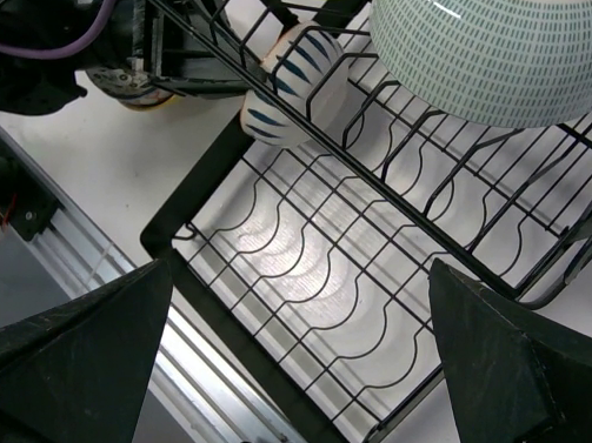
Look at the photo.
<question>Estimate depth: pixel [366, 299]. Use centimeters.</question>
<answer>42.0 centimeters</answer>
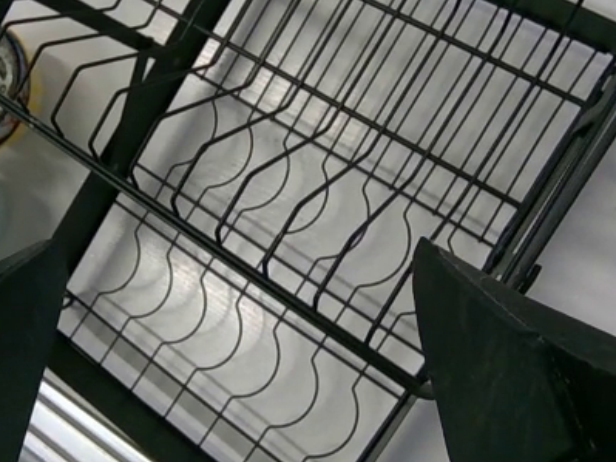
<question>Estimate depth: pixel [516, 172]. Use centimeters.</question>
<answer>43.3 centimeters</answer>
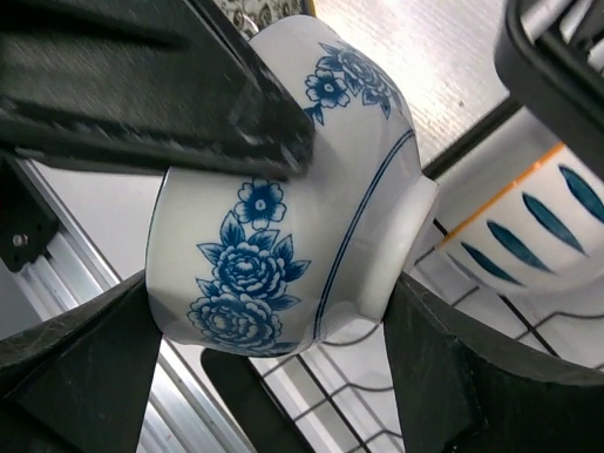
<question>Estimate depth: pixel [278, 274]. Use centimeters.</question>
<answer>11.1 centimeters</answer>
